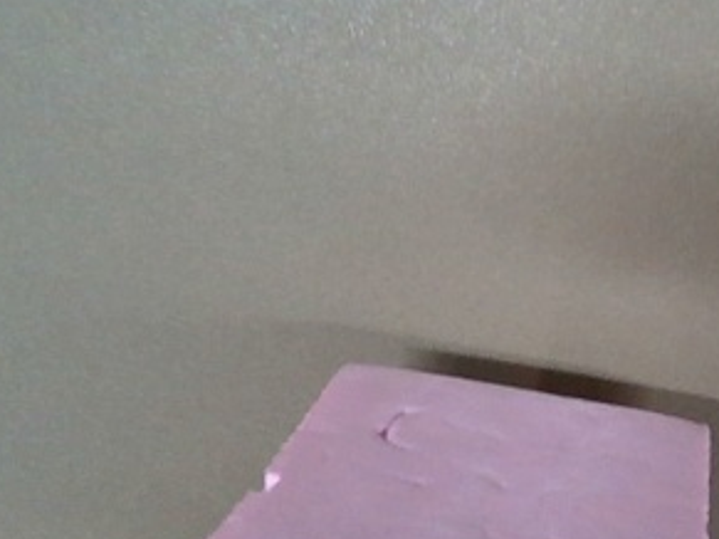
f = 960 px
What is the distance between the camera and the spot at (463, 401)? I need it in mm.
around 152 mm
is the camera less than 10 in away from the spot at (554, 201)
yep
